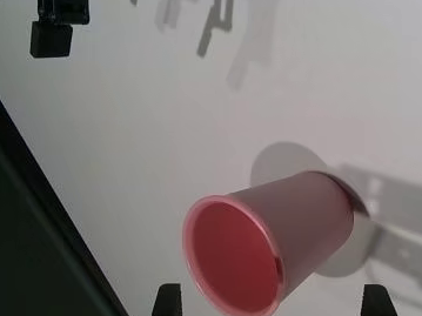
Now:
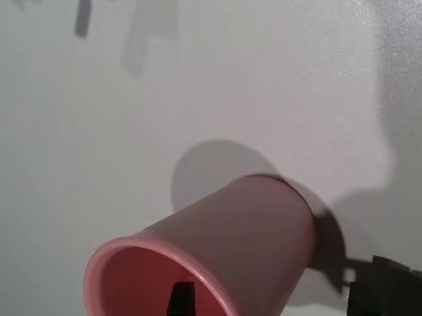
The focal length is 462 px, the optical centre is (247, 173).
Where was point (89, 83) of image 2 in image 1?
[202, 91]
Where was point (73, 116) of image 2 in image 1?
[187, 113]
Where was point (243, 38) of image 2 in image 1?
[315, 70]
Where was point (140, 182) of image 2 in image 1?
[229, 168]
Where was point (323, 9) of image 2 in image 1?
[373, 56]
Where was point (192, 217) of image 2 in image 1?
[260, 190]
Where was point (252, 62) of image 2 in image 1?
[319, 88]
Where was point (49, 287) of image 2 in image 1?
[150, 242]
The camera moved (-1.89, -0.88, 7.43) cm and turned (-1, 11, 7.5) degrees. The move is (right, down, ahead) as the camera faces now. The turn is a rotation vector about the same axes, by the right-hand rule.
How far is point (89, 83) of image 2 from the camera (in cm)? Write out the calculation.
Match in image 1: (202, 91)
Lens distortion: small
With the camera's turn undone = (202, 91) rotated by (1, -11, -7.5) degrees = (98, 92)
Disparity in x = 98 - 89 = 9 px, too small to triangulate
Estimated depth ≈ 24.7 cm
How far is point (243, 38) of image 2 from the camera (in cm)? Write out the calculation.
Match in image 1: (315, 70)
Lens distortion: small
With the camera's turn undone = (315, 70) rotated by (1, -11, -7.5) degrees = (212, 60)
Disparity in x = 212 - 243 = -31 px
Pixels from centre = 212 - 247 = -35 px
Depth = (focal length · move right - pixels from centre · move ahead) / disparity = (462 · (-1.89) - (-35) · 7.43) / (-31) = (-873.18 - (-260.05)) / (-31) = -613.13 / (-31) = 19.8 cm
